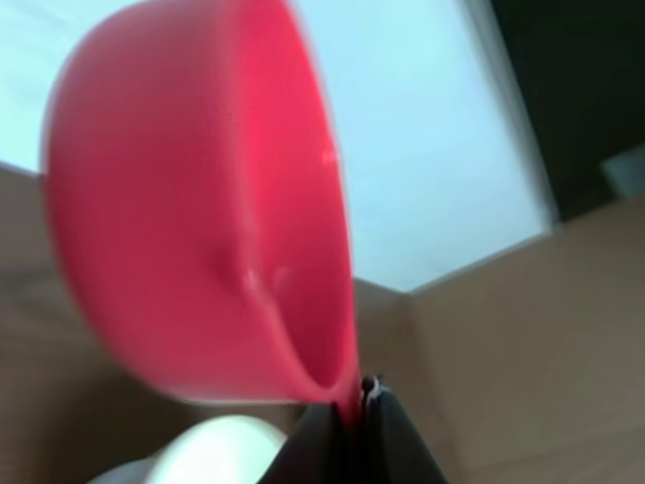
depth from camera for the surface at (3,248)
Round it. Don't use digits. thirty-six centimetres
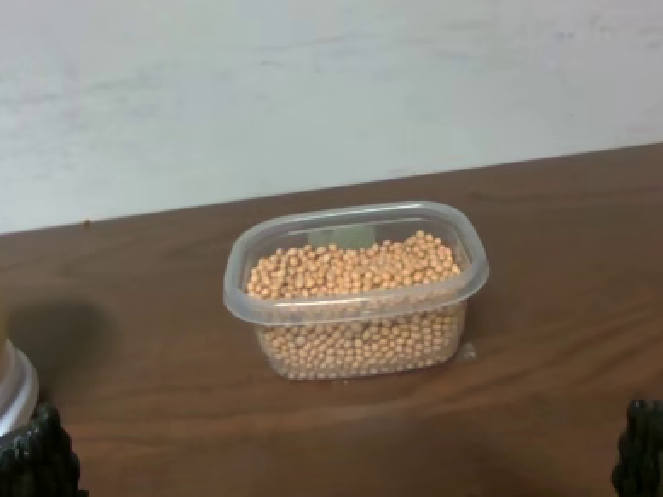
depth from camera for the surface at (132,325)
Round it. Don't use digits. forty-four centimetres
